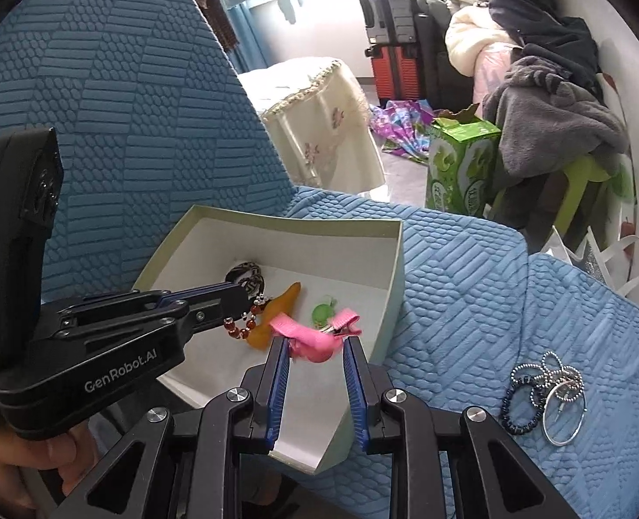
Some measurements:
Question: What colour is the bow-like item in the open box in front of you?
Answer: Pink

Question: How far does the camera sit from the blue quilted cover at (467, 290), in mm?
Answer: 251 mm

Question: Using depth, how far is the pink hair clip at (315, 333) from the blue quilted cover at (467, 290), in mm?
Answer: 208 mm

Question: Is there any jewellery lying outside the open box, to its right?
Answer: Yes, a few bracelets are lying on the cover to the right of the box.

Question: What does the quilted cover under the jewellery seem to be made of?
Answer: Fabric

